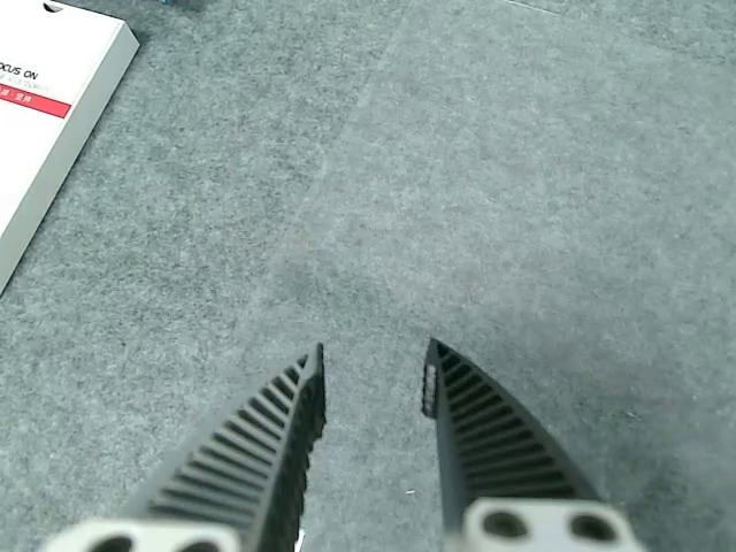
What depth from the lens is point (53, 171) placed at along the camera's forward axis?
29.9 centimetres

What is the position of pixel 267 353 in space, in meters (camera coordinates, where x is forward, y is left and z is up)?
(0.276, 0.053, -0.040)

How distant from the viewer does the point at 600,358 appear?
267mm

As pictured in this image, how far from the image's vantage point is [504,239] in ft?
0.942

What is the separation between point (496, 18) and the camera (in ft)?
1.071

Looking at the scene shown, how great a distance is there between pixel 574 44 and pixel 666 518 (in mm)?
267

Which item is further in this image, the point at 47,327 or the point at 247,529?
the point at 47,327

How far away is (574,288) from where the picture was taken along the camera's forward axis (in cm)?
27.8

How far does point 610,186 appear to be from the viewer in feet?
0.960

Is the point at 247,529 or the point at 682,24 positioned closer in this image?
the point at 247,529

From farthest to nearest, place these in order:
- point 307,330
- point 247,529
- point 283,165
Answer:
1. point 283,165
2. point 307,330
3. point 247,529

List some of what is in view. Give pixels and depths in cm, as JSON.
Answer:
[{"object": "flat white box", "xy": [46, 104], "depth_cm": 30.2}]

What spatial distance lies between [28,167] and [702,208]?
14.74 inches

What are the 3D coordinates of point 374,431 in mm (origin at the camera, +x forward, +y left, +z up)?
(262, -4, -78)

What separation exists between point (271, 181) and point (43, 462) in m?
0.191

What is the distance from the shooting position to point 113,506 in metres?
0.259

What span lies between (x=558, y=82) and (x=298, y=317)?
208 millimetres

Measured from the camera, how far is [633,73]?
31.1 cm
